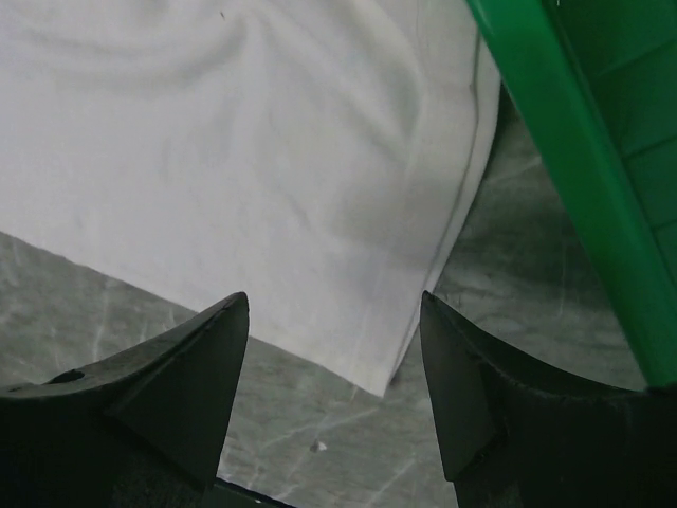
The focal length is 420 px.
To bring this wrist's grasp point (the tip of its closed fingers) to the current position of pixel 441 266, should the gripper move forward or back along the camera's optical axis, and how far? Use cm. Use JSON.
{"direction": "forward", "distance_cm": 2.8}

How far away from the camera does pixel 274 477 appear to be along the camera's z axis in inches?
11.16

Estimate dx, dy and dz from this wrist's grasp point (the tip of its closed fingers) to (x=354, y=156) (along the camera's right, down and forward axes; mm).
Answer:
(8, -57, 19)

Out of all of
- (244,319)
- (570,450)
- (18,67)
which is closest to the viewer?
(570,450)

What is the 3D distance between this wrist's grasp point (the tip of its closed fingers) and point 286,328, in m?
0.078

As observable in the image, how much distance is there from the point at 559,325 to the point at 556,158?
0.347 ft

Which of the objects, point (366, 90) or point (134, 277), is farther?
point (134, 277)

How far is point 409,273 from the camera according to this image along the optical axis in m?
0.183

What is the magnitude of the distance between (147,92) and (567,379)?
0.632 feet

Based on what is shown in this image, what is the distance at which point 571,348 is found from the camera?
0.175 meters

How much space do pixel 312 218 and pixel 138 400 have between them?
0.400 ft

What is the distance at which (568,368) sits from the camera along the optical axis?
0.588ft

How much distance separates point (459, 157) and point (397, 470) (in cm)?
18.4

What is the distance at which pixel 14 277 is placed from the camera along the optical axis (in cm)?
27.8

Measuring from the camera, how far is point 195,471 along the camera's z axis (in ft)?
0.328

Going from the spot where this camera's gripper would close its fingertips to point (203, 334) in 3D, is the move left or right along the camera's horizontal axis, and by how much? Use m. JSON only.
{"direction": "left", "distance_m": 0.031}

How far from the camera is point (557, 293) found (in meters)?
0.166

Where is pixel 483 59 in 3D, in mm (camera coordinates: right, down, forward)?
(46, -65, 140)

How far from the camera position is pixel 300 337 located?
0.716 feet

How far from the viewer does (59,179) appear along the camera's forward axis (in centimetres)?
22.3

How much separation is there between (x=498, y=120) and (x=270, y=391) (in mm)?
191

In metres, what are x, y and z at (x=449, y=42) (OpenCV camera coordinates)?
(0.035, -0.071, 0.141)

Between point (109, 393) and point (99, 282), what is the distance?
0.218 metres

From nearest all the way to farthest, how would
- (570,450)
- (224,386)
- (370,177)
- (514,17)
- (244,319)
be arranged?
1. (570,450)
2. (514,17)
3. (224,386)
4. (244,319)
5. (370,177)

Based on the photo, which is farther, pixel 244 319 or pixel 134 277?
pixel 134 277

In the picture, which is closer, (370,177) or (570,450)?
(570,450)

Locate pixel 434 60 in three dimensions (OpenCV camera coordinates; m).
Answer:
(0.030, -0.067, 0.144)
